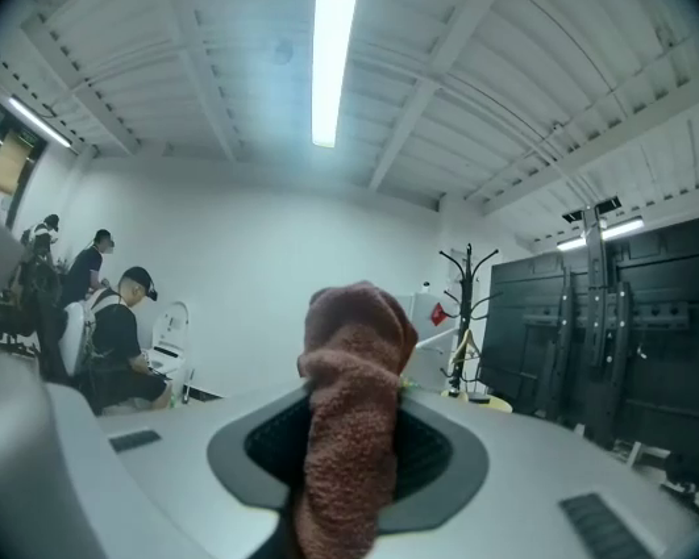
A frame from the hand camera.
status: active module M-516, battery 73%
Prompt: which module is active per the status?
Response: M-516

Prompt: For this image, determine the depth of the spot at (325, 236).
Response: 2.03 m

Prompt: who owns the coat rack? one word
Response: Unknown; can't tell from a photo.

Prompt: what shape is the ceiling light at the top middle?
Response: Long, narrow strip

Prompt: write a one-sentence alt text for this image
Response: A wide-angle view of a white-walled room with a reddish-brown cloth up close and people working at the left.

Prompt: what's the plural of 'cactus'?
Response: Cacti or cactuses

